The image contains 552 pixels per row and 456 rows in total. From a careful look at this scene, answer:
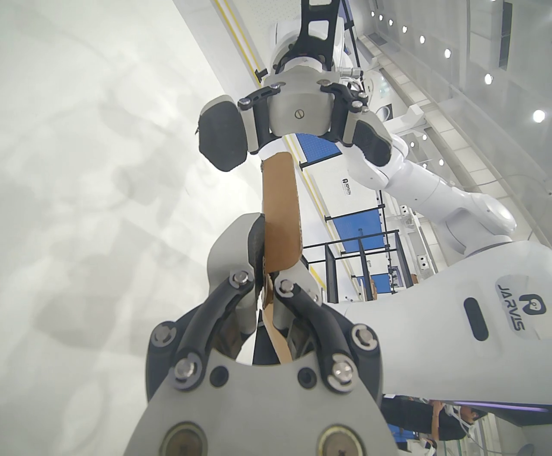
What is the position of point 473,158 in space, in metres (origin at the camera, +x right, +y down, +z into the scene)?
(4.344, -1.519, 3.970)

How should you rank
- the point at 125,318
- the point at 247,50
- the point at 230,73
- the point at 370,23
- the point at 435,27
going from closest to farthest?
1. the point at 125,318
2. the point at 230,73
3. the point at 247,50
4. the point at 435,27
5. the point at 370,23

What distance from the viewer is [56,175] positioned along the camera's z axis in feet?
0.621

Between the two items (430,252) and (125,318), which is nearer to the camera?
(125,318)

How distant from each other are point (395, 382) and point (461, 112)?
6.070 meters

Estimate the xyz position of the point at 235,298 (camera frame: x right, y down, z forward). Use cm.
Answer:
(-1.1, 2.7, 8.2)

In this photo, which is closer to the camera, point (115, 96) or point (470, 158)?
point (115, 96)

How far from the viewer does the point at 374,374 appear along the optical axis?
0.203 ft

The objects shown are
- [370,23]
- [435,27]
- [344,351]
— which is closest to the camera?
[344,351]

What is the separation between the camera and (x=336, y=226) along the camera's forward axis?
4059mm

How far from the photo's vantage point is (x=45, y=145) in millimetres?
183

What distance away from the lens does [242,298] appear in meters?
0.086

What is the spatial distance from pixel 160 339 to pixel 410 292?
20.21 inches

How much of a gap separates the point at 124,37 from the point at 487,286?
2.245ft

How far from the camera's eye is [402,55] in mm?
4840

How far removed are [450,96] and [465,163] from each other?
5.110 ft

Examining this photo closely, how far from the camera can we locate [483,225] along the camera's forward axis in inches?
16.44

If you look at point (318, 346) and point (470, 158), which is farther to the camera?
point (470, 158)

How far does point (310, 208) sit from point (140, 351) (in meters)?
3.469

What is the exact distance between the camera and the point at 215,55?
176.7 centimetres

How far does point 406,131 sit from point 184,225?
6.328 meters

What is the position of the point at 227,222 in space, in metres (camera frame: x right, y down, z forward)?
(-0.077, -0.019, 0.445)

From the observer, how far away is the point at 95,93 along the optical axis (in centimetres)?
23.6
